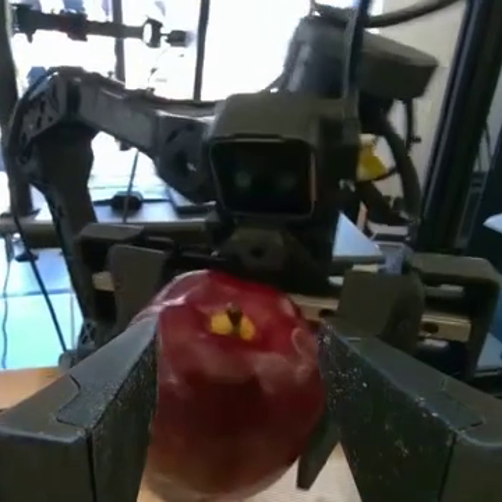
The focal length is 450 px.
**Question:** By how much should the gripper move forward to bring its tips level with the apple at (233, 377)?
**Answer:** About 1.7 cm

